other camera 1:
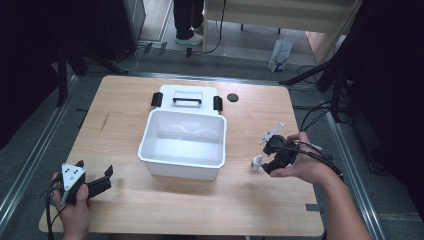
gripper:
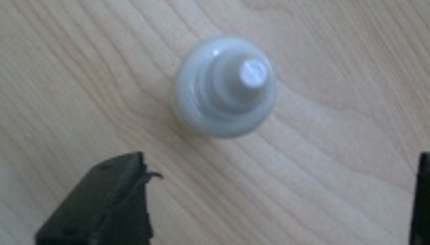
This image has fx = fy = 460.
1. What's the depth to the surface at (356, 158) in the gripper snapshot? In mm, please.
193 mm
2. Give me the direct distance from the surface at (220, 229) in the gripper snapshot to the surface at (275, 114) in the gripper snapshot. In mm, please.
52 mm
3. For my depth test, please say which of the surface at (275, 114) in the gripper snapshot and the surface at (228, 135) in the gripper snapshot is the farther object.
the surface at (275, 114) in the gripper snapshot
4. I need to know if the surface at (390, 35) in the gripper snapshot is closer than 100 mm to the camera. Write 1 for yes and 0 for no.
0
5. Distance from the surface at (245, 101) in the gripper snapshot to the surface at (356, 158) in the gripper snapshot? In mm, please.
88 mm
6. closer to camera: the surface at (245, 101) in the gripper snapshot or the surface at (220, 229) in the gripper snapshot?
the surface at (245, 101) in the gripper snapshot
